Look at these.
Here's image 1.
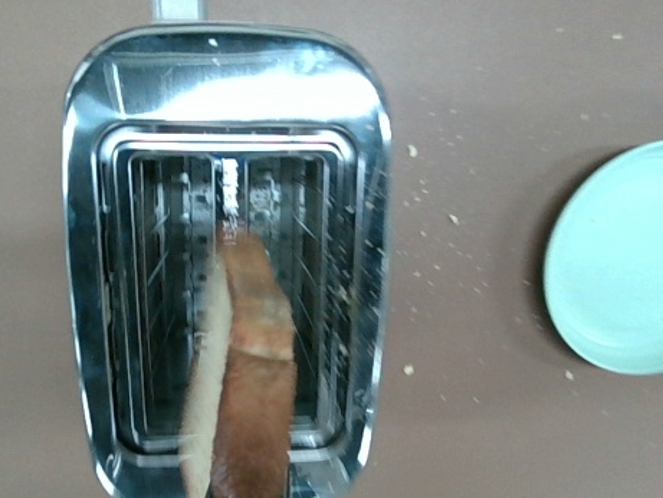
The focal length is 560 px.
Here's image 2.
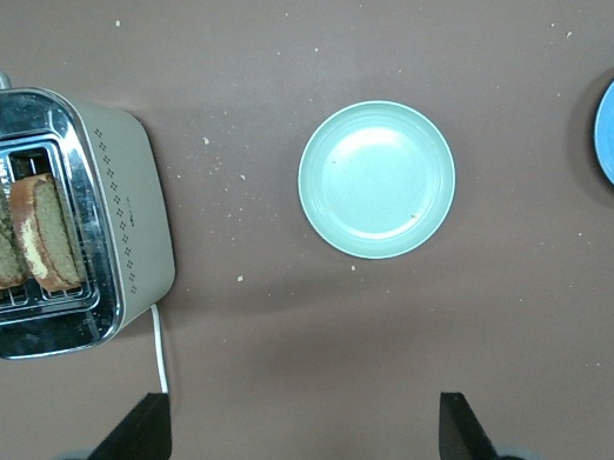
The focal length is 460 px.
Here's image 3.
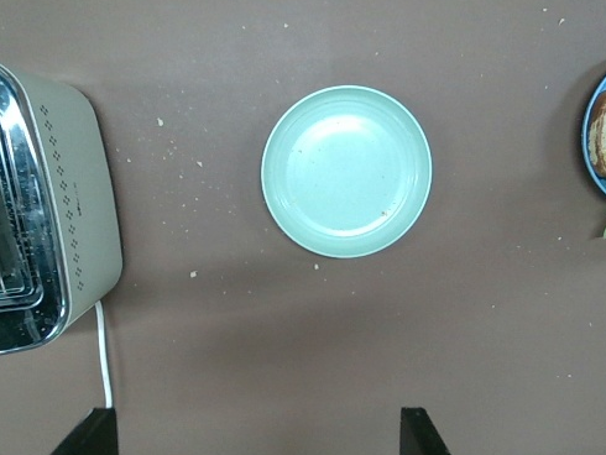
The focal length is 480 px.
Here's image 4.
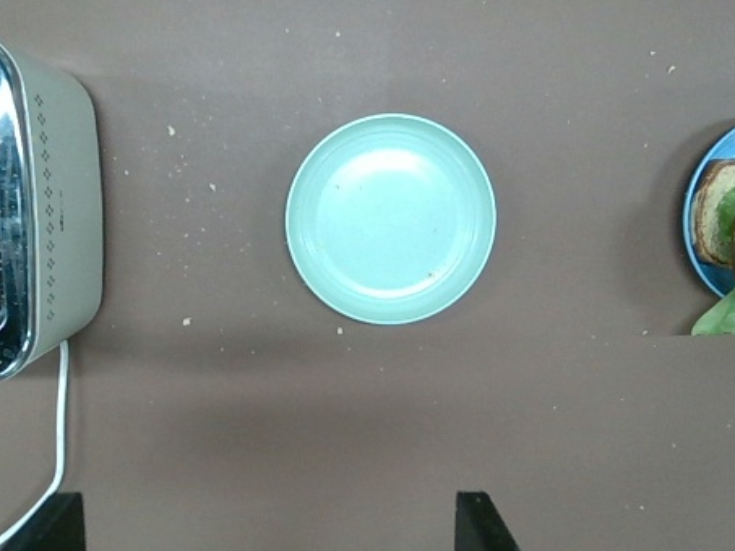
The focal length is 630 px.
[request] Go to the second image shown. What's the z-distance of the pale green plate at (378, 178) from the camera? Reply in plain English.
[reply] The camera is separated from the pale green plate at (378, 178) by 58.6 cm.
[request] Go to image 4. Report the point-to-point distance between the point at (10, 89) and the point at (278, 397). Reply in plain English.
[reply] In the real scene, the point at (10, 89) and the point at (278, 397) are separated by 37.1 cm, point to point.
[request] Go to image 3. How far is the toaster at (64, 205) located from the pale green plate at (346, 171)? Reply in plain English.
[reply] A string stretched from the toaster at (64, 205) to the pale green plate at (346, 171) would measure 30.9 cm.
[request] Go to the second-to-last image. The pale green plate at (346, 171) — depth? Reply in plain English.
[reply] The pale green plate at (346, 171) sits 57.3 cm from the camera.
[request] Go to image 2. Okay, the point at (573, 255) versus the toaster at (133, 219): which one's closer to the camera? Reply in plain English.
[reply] The nearer to the camera, of the point at (573, 255) and the toaster at (133, 219), is the toaster at (133, 219).
